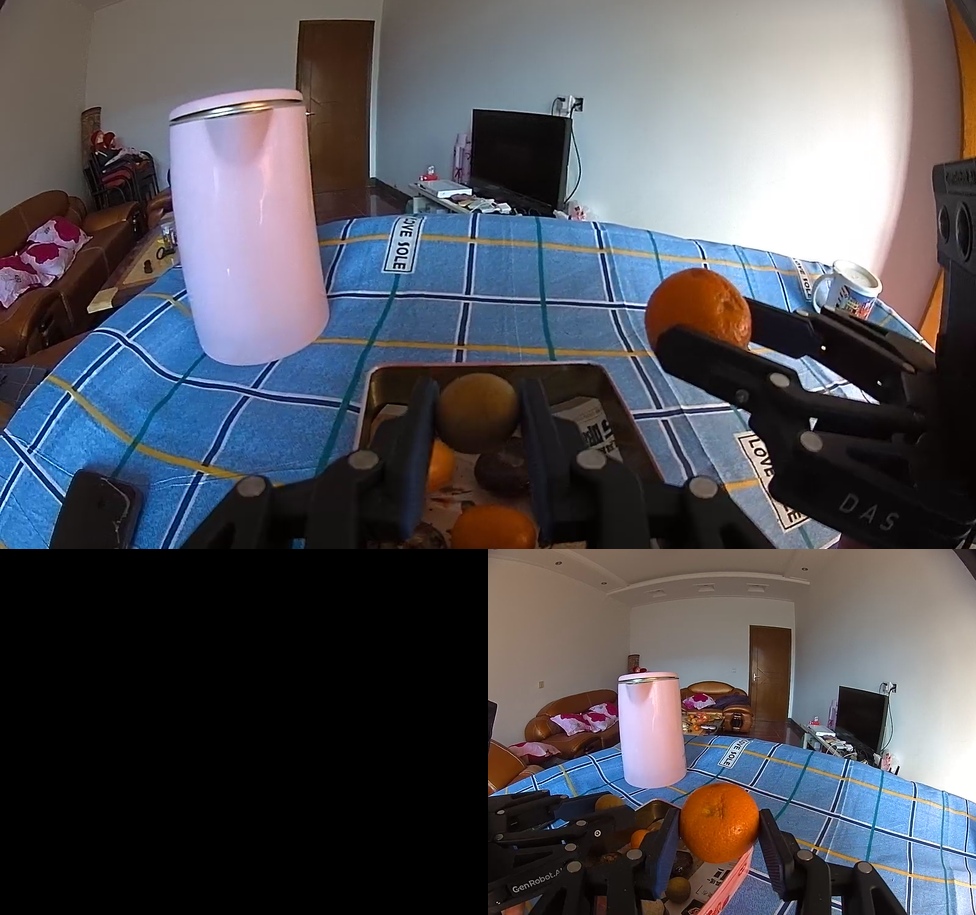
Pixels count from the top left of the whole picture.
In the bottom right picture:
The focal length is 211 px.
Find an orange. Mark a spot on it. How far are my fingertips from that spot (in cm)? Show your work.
Where the fingertips would meet: at (719, 817), depth ~ 12.9 cm
Orange: at (719, 822), depth ~ 9.9 cm
Ahead = object depth - fingertip depth = 9.9 - 12.9 = -3.0 cm
Right of the fingertips ~ 0.0 cm
Down from the fingertips ~ -0.6 cm
Total distance = sqrt(ahead**2 + right**2 + down**2) = sqrt((-3.0)**2 + 0.0**2 + (-0.6)**2) = 3.1 cm
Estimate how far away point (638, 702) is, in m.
0.331
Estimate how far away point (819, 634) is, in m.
2.432
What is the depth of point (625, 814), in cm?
14.2
